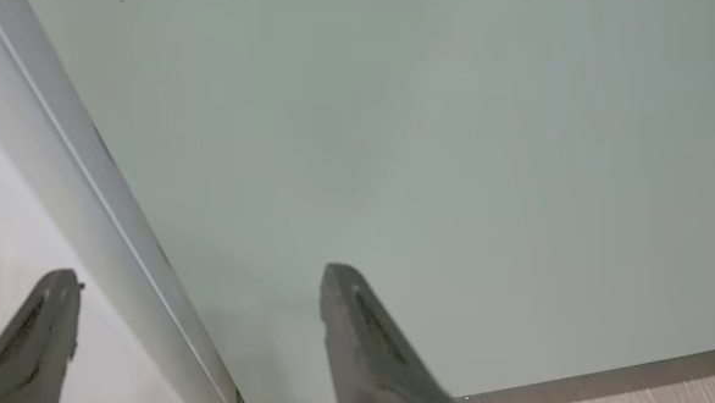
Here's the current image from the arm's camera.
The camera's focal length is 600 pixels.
The spot at [249, 29] lies at roughly 21.3 cm from the camera.
The spot at [179, 384] lies at roughly 37.3 cm from the camera.
The spot at [416, 176] lies at roughly 28.1 cm from the camera.
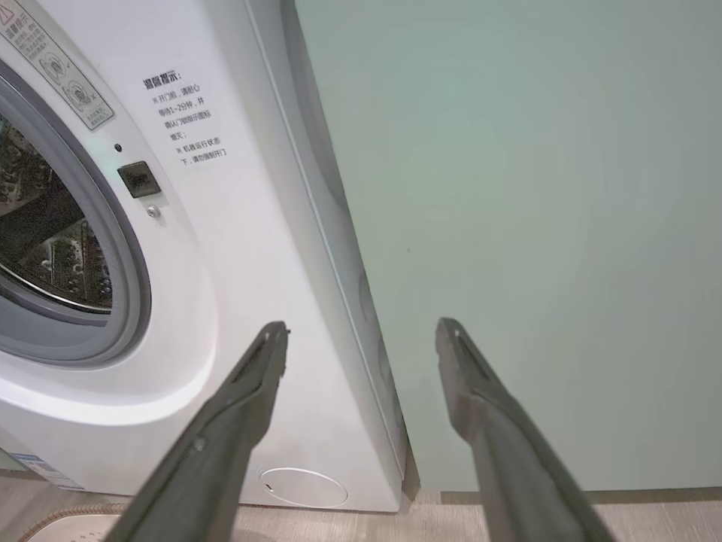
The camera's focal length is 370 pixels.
The spot at [641, 162] lies at roughly 19.1 cm from the camera.
The spot at [72, 101] lies at roughly 21.9 cm from the camera.
The spot at [625, 71] lies at roughly 16.9 cm from the camera.
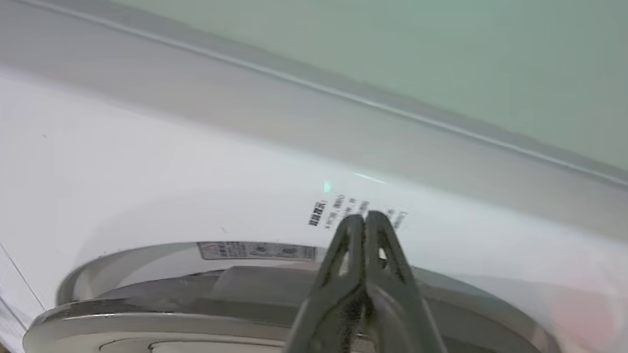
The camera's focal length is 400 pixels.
The spot at [451, 69] lies at roughly 14.7 cm from the camera.
The spot at [357, 21] lies at roughly 13.9 cm from the camera.
The spot at [208, 66] lies at roughly 16.3 cm from the camera.
